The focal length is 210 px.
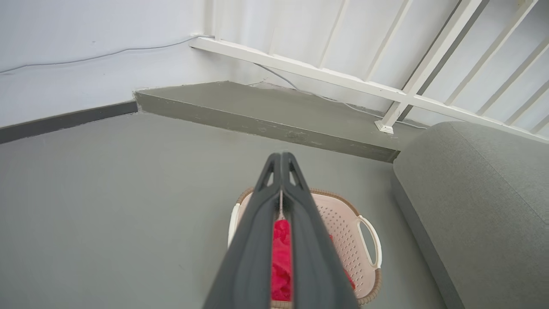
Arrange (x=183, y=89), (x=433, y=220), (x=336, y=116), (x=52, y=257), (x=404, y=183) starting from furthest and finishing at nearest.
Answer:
(x=336, y=116), (x=183, y=89), (x=404, y=183), (x=433, y=220), (x=52, y=257)

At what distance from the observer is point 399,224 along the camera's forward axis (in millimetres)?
639

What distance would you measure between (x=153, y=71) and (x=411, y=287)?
0.970m

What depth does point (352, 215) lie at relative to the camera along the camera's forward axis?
469mm

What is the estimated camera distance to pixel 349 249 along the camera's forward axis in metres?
0.461

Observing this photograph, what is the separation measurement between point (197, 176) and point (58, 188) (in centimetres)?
31.7

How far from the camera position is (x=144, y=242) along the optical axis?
1.422ft

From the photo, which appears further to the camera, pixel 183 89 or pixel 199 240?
pixel 183 89

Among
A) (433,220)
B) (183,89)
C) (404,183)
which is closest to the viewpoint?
(433,220)

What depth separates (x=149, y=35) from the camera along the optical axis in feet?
1.979

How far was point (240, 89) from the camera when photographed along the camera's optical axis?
0.876m

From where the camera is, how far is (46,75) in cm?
49.7

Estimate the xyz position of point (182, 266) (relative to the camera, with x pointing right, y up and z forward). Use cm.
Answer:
(-18.7, -24.6, 42.0)

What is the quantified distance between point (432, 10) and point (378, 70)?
0.987 ft

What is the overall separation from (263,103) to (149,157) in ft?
1.475

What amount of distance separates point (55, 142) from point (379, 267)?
0.852 m

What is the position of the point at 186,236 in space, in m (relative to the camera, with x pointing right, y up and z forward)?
(-0.198, -0.202, 0.466)

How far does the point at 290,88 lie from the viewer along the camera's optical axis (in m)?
1.029

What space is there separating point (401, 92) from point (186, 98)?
81.8cm

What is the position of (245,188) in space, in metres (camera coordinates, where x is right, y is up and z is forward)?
(-0.083, -0.119, 0.602)

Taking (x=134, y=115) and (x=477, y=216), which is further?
(x=134, y=115)

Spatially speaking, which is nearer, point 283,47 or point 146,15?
point 146,15

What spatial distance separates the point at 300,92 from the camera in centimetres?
100.3
